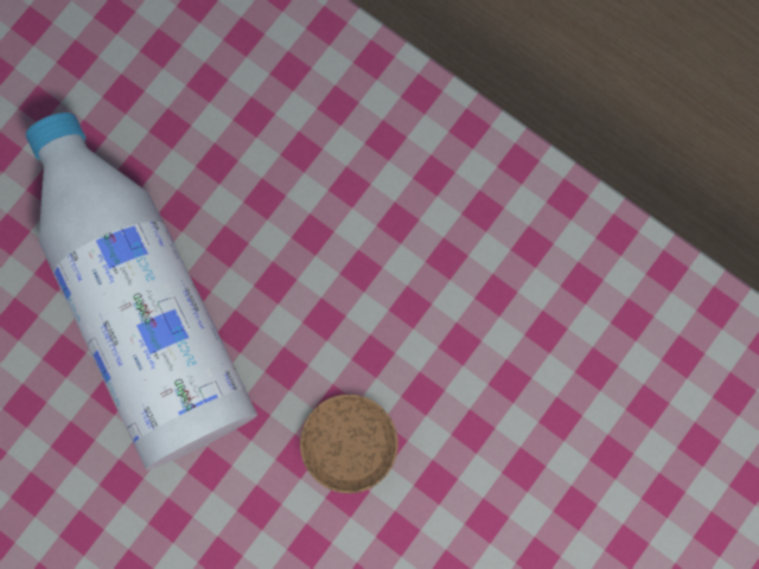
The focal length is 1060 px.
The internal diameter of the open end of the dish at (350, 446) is 5.2 cm.
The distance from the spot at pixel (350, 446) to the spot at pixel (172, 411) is 11.1 cm.
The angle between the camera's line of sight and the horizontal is 82°.
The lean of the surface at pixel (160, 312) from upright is 65°.
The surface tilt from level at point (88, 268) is 17°.
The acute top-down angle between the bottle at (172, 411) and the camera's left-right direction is 63°.
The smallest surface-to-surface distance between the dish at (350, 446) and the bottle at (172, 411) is 2.8 cm.
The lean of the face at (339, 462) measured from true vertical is 90°.
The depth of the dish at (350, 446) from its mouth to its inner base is 0.6 cm.
